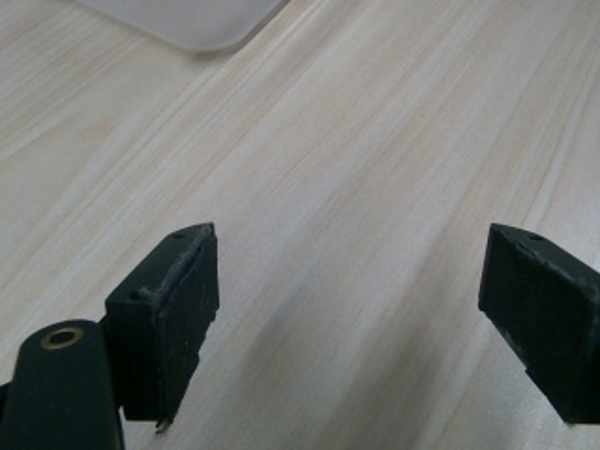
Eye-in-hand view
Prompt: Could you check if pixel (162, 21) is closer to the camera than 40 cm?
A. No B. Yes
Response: B.

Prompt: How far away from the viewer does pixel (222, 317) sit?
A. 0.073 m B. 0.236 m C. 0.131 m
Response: C.

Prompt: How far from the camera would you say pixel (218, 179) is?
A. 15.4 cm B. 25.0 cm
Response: A.

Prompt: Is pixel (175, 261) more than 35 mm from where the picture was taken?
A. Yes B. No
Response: A.

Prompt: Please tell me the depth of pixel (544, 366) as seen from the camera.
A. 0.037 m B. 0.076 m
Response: B.

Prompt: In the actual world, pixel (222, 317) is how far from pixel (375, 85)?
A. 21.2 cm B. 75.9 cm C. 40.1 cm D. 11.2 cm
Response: D.

